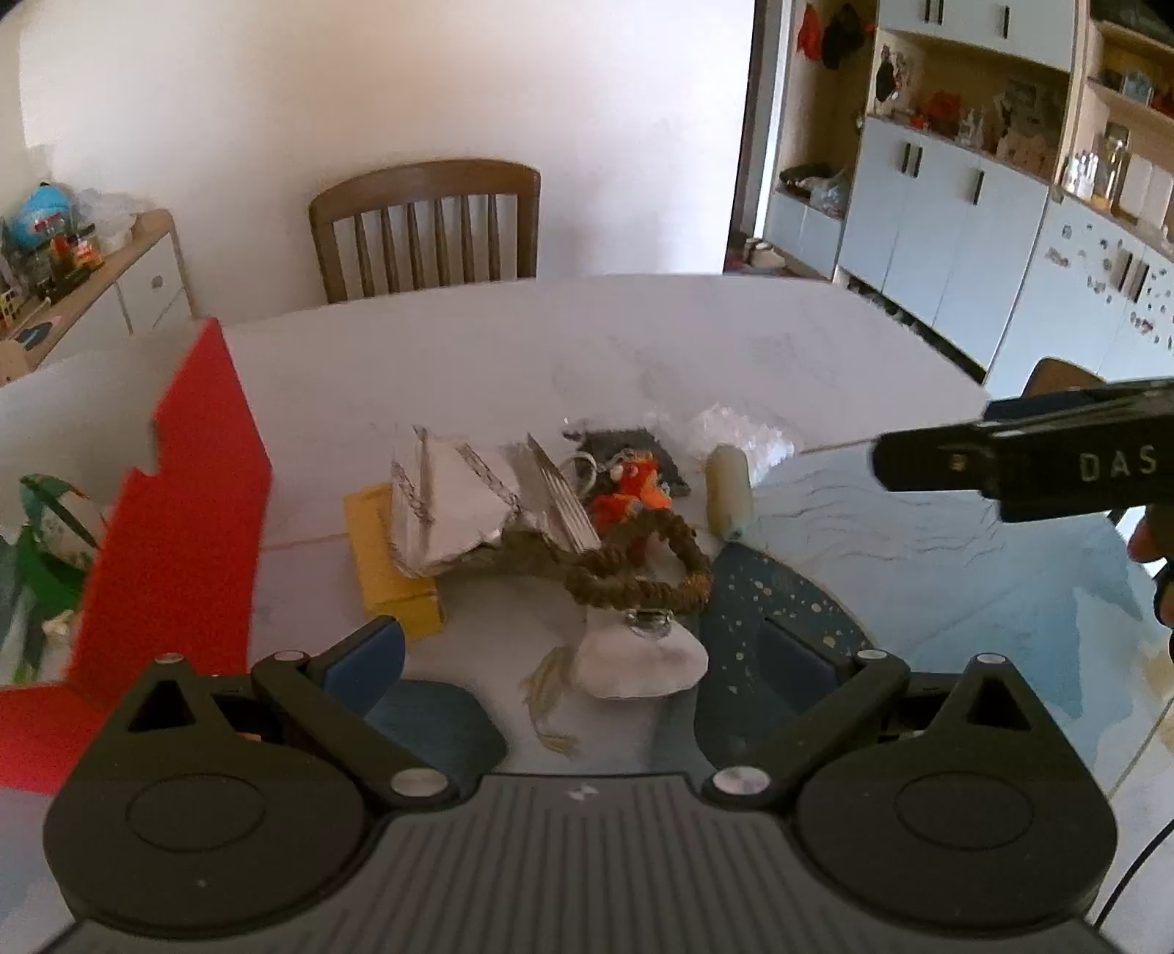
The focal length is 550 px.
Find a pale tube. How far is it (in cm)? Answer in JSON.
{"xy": [726, 484], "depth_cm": 27.4}
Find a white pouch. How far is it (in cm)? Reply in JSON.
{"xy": [637, 657], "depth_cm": 19.8}
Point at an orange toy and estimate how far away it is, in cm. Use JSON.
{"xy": [630, 492], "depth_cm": 27.5}
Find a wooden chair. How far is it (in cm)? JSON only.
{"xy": [425, 221], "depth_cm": 96.9}
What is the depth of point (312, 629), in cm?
22.7
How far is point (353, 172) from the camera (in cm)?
89.2
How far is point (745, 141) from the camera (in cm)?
250.0
